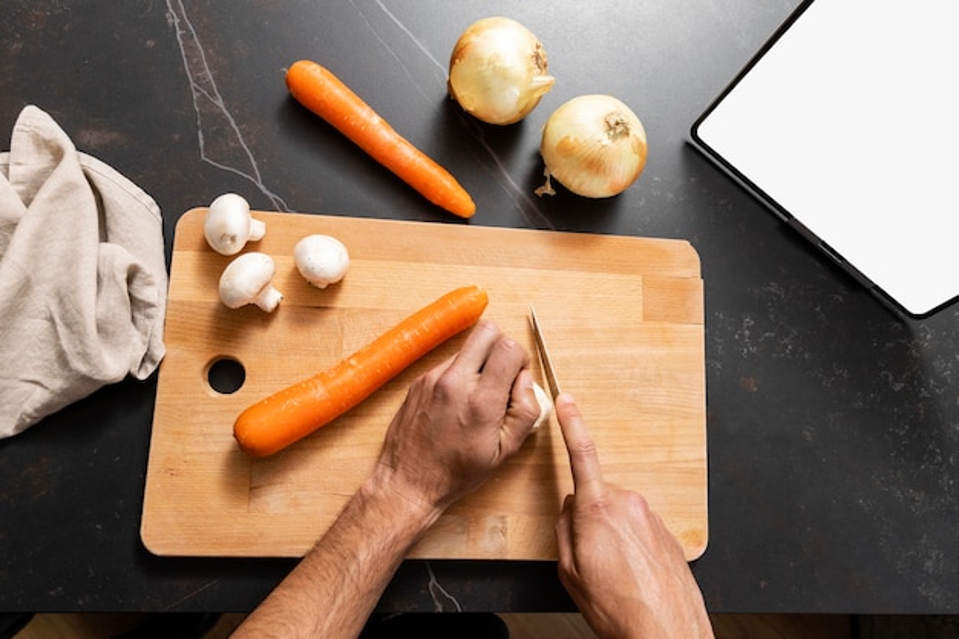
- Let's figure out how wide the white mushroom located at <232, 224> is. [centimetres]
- 4.3 centimetres.
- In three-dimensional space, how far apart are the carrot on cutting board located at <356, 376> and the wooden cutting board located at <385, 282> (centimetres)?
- 8.0 centimetres.
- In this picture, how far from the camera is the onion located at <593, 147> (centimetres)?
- 76.0 centimetres.
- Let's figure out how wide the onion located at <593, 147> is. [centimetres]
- 7.8 centimetres.
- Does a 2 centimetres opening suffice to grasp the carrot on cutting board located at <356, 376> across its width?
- No.
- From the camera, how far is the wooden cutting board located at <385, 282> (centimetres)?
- 78.0 centimetres.
